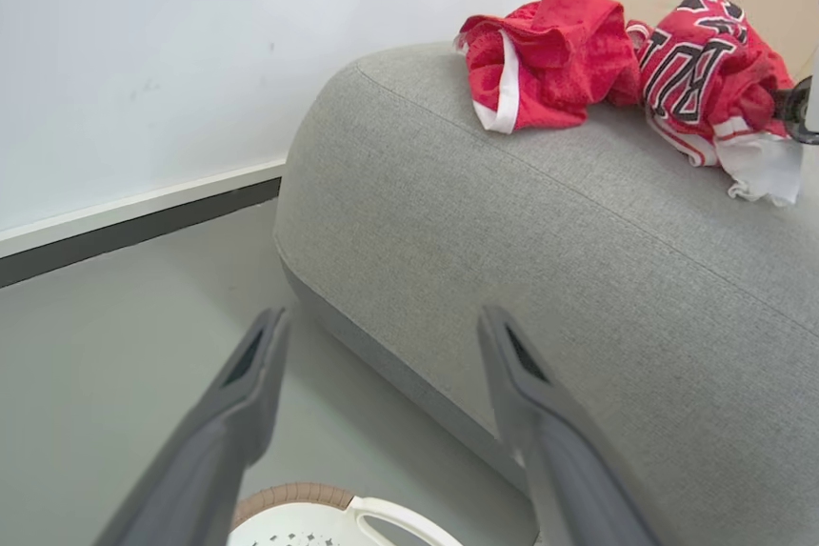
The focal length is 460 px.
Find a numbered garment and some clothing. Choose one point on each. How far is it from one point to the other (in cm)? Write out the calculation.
Numbered garment: at (701, 72), depth: about 32.4 cm
Clothing: at (552, 54), depth: about 33.7 cm
Gap in the image plane: about 10.5 cm
Depth gap = 33.7 - 32.4 = 1.3 cm
Straight-line distance = sqrt(gap in the image plane^2 + depth gap^2) = sqrt(10.5^2 + 1.3^2) = 10.6 cm
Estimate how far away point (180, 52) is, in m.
0.525
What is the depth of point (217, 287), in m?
0.608
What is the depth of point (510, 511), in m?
0.483
